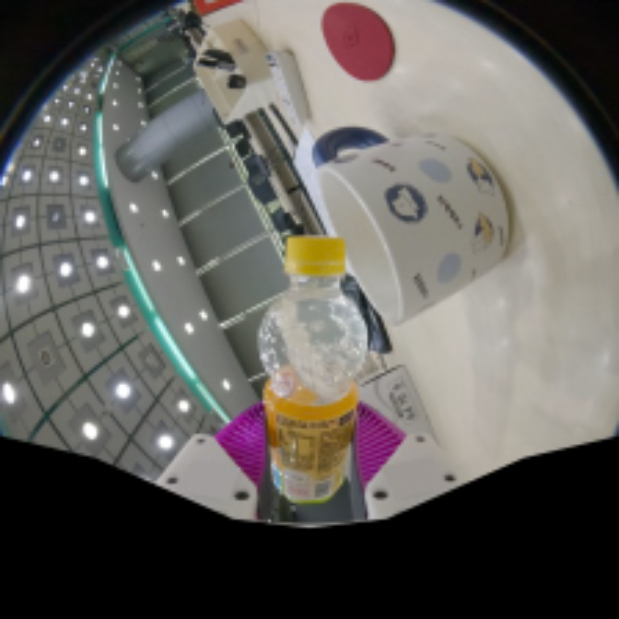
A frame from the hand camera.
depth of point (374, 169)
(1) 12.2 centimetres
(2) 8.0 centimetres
2
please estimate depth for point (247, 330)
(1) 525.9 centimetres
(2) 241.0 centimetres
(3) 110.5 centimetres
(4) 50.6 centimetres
1
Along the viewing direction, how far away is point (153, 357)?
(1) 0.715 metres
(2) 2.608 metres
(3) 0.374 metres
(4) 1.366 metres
2
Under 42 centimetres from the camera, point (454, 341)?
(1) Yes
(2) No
1
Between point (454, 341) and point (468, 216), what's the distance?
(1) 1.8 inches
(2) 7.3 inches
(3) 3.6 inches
2
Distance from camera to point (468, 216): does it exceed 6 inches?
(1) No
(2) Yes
1
